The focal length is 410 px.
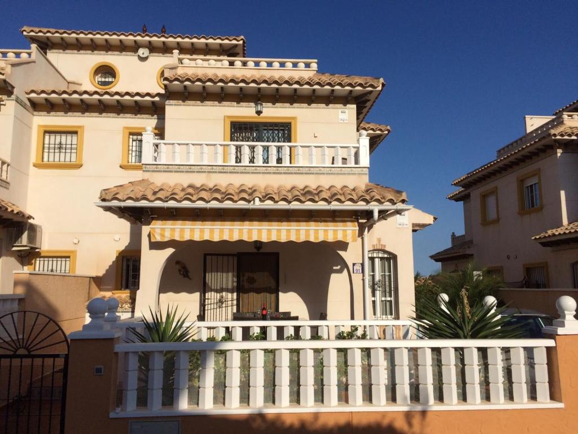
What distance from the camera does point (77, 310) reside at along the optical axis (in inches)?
565

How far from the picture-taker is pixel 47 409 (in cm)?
794

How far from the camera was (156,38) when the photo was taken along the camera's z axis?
21078 millimetres

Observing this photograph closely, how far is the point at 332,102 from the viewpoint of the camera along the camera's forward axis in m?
16.5

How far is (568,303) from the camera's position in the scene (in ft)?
21.4

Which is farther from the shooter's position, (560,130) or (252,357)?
(560,130)

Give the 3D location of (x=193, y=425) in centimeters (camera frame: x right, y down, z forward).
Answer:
(-140, 304, 598)

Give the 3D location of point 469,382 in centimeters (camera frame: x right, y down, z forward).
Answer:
(284, 260, 642)

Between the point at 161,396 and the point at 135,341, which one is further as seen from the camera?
the point at 135,341

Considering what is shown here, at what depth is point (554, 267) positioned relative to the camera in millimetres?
21906

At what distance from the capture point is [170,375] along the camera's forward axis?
6418 mm

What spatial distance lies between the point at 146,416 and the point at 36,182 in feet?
48.6

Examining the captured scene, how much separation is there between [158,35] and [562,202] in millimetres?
22990

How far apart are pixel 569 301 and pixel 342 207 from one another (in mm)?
6251

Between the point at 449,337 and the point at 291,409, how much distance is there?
10.4 feet

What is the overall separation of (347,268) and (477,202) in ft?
73.7

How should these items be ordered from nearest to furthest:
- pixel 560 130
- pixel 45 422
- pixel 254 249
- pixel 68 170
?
1. pixel 45 422
2. pixel 254 249
3. pixel 68 170
4. pixel 560 130

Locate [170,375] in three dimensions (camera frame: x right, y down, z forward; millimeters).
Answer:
(-1855, 2484, 6422)

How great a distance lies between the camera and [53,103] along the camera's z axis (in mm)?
17344

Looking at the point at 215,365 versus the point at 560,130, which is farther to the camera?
the point at 560,130

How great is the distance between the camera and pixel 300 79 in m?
15.6

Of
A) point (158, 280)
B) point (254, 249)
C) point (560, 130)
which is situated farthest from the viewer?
point (560, 130)

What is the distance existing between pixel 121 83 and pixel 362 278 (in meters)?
16.4
